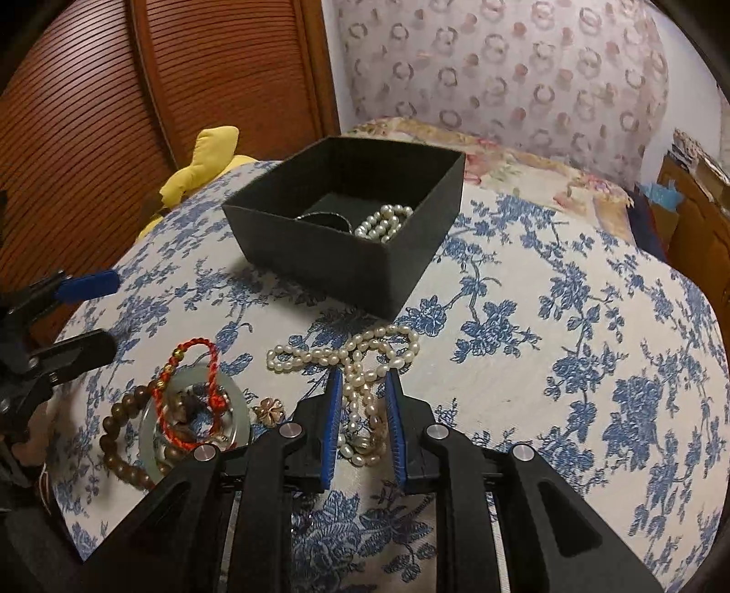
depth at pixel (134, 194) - 23 inches
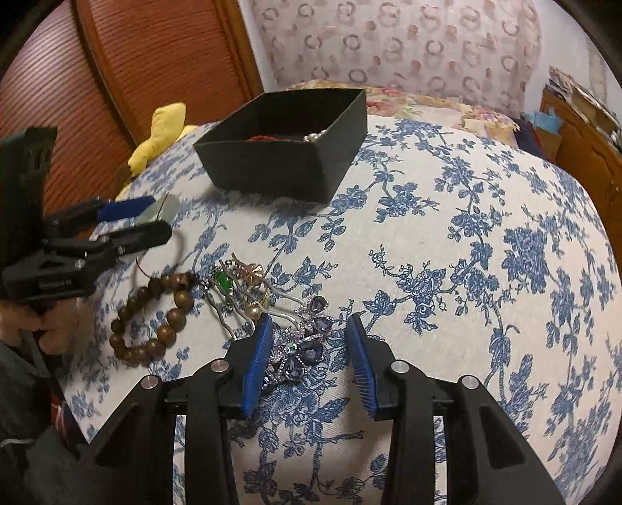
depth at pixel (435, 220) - 6 inches
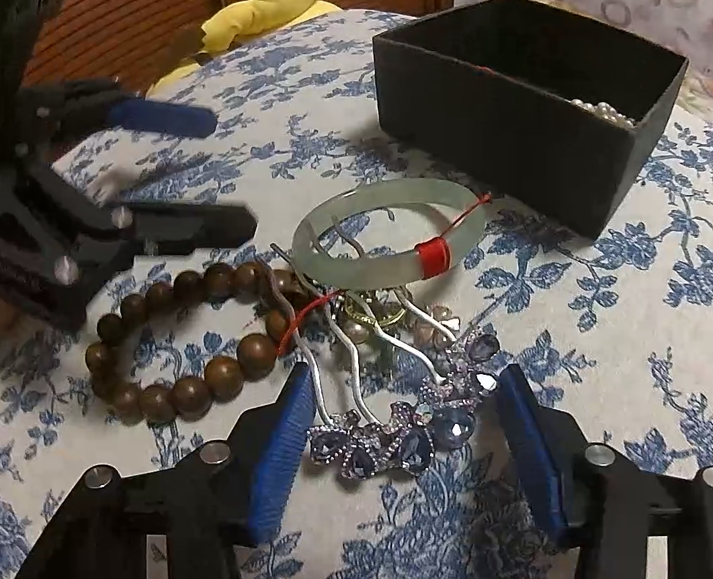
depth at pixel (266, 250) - 7 inches
